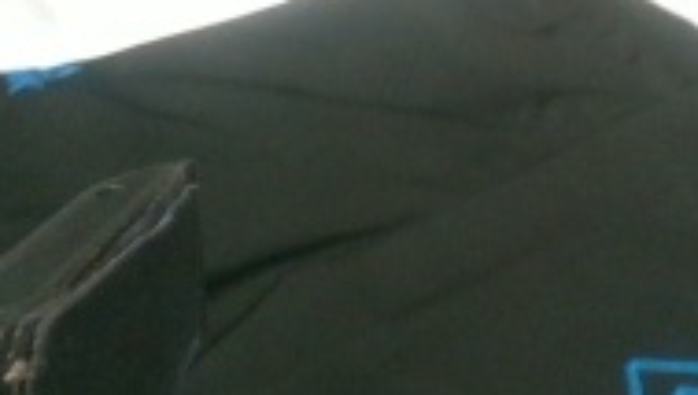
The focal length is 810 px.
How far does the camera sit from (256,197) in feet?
0.962

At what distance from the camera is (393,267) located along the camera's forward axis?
0.854ft

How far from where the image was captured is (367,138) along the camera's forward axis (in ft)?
1.019

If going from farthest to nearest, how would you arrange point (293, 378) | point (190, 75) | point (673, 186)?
point (190, 75) > point (673, 186) > point (293, 378)

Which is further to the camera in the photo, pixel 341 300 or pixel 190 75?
pixel 190 75

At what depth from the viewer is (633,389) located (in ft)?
0.753

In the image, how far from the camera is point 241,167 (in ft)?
0.998

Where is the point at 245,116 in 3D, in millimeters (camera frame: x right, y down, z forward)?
(-40, -33, 326)

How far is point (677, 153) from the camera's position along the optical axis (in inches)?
11.54

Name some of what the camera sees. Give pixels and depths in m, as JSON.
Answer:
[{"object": "black shorts", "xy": [448, 179], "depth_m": 0.291}]

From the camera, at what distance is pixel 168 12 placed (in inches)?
15.24

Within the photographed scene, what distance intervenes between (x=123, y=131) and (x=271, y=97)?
2.27 inches

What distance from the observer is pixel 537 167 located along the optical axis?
11.48 inches

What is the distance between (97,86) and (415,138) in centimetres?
13.3

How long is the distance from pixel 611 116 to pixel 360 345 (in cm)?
14.6

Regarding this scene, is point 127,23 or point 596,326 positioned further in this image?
point 127,23

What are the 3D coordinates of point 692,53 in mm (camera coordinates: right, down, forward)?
(151, -63, 335)

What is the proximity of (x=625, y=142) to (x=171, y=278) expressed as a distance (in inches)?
9.77
